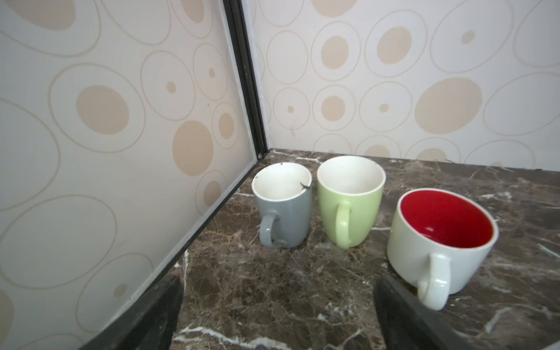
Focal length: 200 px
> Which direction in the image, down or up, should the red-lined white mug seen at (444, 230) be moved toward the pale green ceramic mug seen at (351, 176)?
up
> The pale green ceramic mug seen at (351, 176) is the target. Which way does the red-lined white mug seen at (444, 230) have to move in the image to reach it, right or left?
left
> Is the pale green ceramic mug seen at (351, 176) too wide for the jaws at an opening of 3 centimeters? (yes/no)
yes
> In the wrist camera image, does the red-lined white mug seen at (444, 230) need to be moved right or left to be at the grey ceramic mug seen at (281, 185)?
left
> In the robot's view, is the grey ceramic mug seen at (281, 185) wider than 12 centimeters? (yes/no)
no
